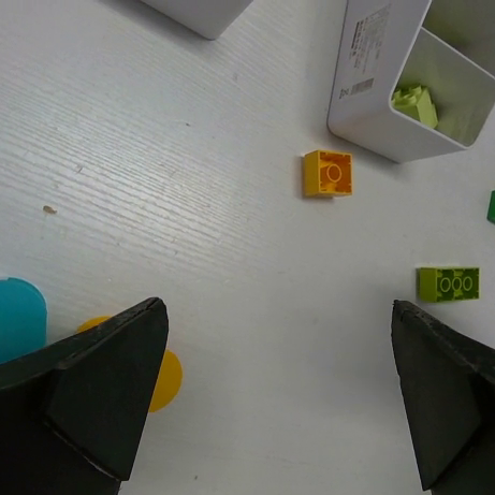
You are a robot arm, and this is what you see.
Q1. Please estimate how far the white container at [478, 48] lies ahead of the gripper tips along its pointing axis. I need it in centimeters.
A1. 26.6 cm

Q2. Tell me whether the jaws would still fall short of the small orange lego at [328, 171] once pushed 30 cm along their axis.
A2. no

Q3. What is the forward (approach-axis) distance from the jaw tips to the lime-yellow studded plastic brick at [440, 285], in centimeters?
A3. 14.4 cm

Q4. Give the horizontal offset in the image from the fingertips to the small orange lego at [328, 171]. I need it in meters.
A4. right 0.030 m

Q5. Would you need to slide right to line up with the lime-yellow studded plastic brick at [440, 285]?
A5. yes

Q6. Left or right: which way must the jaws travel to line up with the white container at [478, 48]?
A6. right

